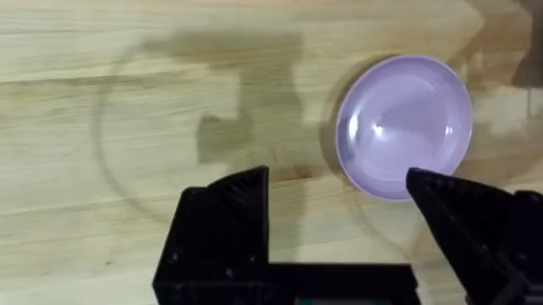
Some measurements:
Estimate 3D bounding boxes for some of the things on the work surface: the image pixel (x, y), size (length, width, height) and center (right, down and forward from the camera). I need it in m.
- light purple bowl: [404, 113], [0.174, 0.164, 0.019], [0.161, -0.032, 0.382] m

